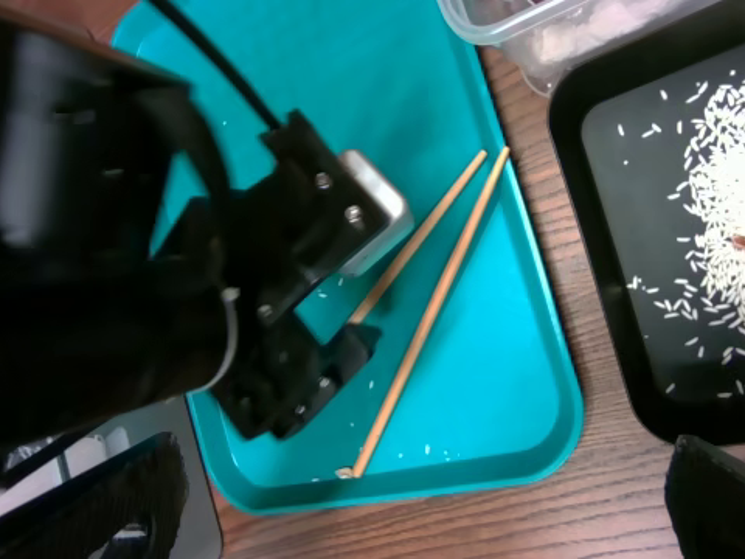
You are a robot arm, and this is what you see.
EE-frame delta to the teal serving tray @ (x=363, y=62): Left by 4.2 cm, then up by 6.2 cm, then forward by 28.7 cm
